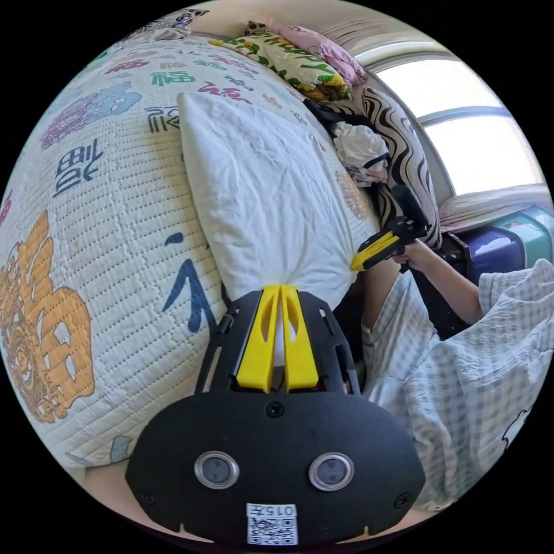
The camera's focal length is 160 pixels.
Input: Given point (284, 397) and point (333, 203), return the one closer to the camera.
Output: point (284, 397)
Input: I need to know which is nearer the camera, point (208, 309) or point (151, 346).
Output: point (151, 346)
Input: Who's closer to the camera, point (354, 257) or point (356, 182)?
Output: point (354, 257)
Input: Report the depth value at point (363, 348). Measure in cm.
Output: 34.8
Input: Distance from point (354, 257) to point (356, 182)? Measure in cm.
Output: 38.8
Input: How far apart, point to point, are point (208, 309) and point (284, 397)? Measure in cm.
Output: 10.7
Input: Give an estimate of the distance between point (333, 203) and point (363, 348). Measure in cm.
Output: 34.1
